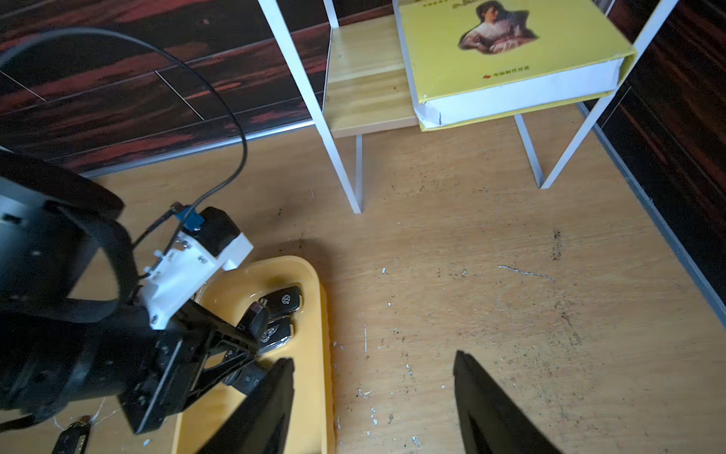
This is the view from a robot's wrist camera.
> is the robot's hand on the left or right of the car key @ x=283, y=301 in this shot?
Right
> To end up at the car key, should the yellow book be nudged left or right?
Left
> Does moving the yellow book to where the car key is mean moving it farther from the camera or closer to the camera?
Farther
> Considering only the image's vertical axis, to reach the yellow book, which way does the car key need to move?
Up
